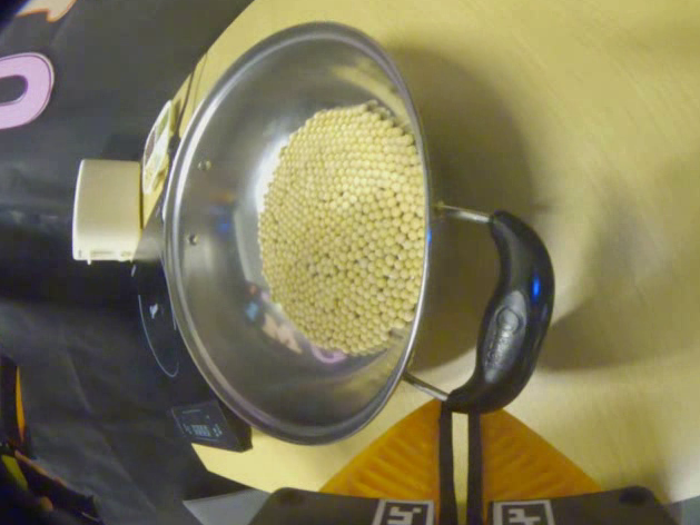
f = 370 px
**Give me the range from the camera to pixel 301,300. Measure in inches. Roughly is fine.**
Around 11 inches.

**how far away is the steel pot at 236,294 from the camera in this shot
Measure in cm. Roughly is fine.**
Around 31 centimeters.

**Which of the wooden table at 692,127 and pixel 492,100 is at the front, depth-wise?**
The wooden table at 692,127 is the nearer one.

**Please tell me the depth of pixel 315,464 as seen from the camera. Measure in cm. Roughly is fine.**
The camera is 33 centimeters from pixel 315,464.

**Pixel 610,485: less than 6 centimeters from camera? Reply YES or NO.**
NO.

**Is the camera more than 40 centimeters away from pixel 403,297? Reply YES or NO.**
NO.

